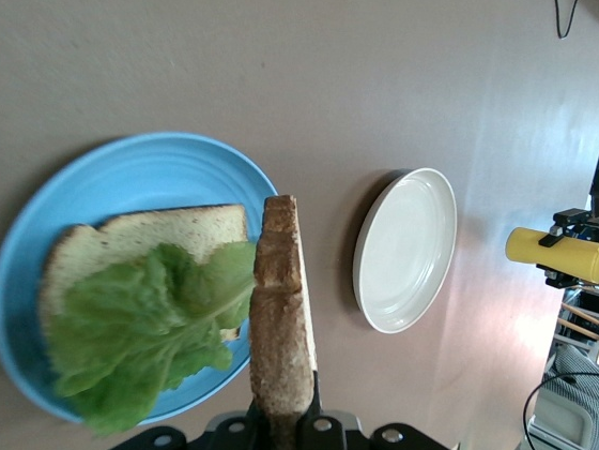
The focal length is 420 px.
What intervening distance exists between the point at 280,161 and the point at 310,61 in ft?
0.289

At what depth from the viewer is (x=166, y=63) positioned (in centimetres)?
27.4

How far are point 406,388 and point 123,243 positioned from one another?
50.1 centimetres

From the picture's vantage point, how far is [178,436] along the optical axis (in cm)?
11.2

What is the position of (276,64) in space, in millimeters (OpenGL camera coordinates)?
(-18, 126, -332)

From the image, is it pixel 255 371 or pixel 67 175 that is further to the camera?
pixel 67 175

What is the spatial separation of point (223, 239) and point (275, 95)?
0.123 meters

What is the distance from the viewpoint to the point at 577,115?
3.061 feet

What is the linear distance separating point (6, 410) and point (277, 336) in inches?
9.14

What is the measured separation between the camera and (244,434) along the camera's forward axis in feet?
0.370

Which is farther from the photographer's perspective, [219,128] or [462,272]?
[462,272]

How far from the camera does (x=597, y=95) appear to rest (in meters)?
1.018

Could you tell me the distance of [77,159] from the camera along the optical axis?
25.1 cm

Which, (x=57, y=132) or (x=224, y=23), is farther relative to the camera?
(x=224, y=23)

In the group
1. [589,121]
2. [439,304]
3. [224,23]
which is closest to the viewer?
[224,23]

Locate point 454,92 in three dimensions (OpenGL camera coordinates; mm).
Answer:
(197, 168, -524)

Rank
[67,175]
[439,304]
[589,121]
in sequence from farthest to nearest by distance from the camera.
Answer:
1. [589,121]
2. [439,304]
3. [67,175]

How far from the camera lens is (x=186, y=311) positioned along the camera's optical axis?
28.3 cm

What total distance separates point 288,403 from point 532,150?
81.6 cm

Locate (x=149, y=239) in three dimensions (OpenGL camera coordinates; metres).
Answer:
(-0.098, -0.010, -0.273)

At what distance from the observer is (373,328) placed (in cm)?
51.2

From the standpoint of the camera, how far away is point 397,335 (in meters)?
0.558

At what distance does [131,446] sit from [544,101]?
0.878 meters
